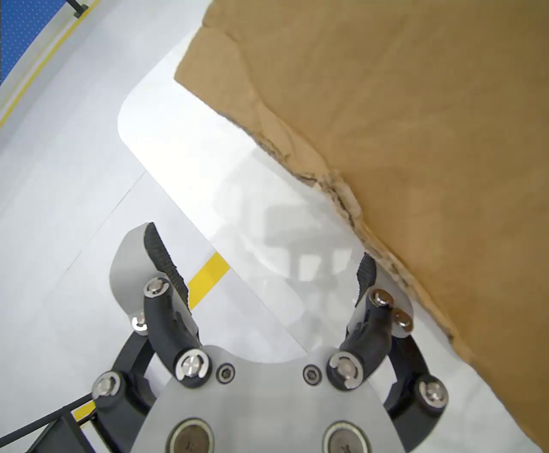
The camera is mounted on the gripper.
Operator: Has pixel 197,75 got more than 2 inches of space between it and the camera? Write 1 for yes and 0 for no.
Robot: 1
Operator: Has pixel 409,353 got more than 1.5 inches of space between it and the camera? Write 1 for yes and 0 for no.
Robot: 1
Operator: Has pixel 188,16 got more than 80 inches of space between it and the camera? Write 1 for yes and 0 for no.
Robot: 0
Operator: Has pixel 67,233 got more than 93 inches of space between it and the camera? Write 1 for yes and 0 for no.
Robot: 0
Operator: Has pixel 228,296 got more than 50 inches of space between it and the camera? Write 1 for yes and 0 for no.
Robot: 0
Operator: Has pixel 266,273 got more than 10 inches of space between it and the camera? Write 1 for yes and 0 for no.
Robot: 0
